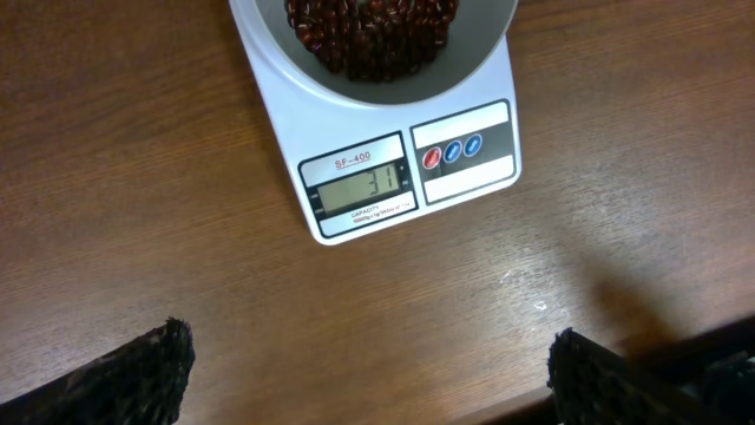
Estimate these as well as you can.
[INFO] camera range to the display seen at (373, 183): 24.9 cm
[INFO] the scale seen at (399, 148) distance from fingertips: 16.7 cm
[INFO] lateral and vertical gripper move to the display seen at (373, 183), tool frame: left: 0.3 cm, then down: 2.0 cm
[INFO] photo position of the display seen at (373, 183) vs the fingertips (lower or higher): higher
